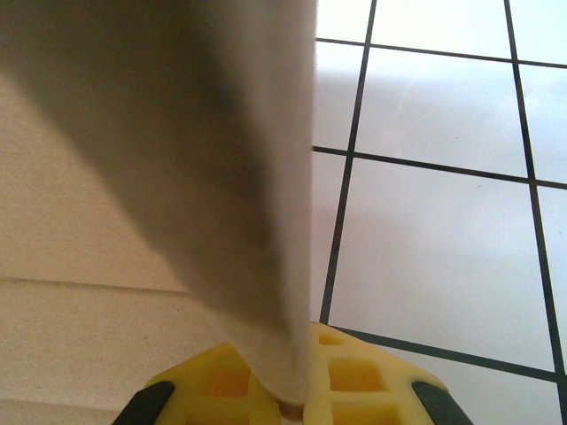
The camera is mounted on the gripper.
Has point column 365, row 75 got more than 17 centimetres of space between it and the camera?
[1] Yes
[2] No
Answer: 1
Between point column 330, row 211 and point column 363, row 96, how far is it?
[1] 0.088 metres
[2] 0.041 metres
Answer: 1
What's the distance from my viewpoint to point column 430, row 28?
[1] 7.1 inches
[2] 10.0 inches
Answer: 2
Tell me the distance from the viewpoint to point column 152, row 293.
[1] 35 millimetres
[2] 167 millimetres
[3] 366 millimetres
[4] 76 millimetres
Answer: 2
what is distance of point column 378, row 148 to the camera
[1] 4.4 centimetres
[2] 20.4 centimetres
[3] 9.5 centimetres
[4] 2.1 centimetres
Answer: 2
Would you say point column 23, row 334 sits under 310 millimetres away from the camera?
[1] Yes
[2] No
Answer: 1
